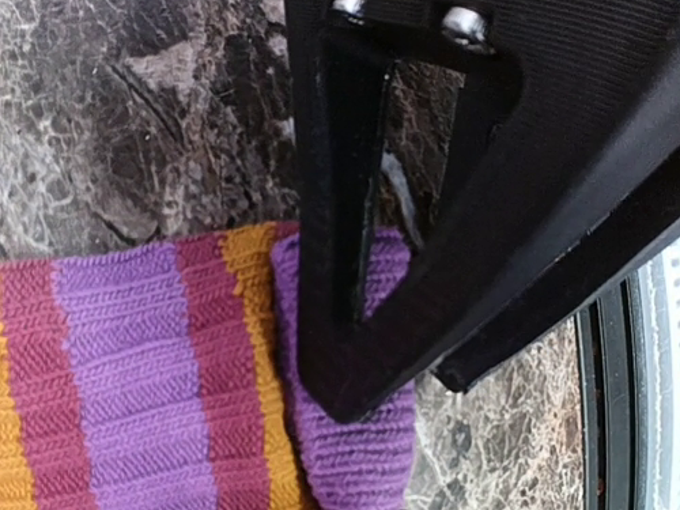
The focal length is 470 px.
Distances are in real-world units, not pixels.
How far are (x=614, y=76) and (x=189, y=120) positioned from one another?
0.260ft

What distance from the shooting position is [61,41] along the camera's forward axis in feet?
0.253

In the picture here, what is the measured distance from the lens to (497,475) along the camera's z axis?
11.9 centimetres

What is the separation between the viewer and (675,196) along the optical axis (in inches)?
2.79

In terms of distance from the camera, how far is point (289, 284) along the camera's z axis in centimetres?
8.6

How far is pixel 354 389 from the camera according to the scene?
7.1 centimetres

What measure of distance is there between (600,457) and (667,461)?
0.233ft

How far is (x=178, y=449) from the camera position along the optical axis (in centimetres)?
7.3

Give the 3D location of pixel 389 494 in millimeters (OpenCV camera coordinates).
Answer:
(9, 44, 78)

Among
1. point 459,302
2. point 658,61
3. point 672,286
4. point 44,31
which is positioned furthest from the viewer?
point 672,286

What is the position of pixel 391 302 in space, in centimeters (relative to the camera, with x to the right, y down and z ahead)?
(0.7, 0.6, 6.3)

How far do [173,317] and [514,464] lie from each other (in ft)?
0.351

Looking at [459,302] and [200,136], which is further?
[200,136]

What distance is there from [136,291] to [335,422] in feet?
0.133

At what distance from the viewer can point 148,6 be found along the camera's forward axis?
87mm

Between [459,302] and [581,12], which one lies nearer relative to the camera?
[581,12]

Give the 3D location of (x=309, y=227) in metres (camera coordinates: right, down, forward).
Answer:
(-0.005, -0.004, 0.076)

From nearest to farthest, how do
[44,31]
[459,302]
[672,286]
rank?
[459,302] < [44,31] < [672,286]

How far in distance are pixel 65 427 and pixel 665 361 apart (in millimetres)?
234

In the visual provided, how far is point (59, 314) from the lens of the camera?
2.61 inches

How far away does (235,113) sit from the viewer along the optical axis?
0.095 meters

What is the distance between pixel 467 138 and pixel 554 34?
7.4 centimetres

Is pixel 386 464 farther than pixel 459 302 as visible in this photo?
Yes
